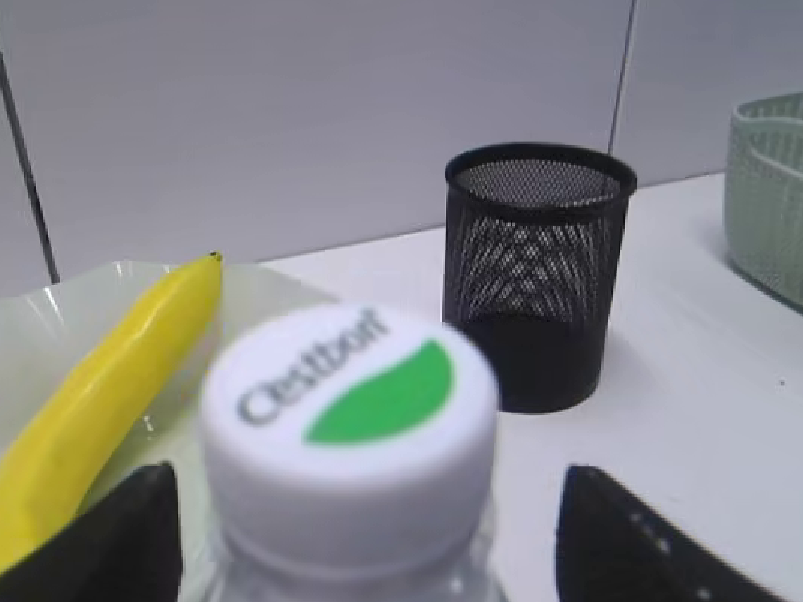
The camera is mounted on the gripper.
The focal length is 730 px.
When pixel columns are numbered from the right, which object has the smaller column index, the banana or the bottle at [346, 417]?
The bottle.
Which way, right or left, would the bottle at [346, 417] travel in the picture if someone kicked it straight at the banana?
Left.
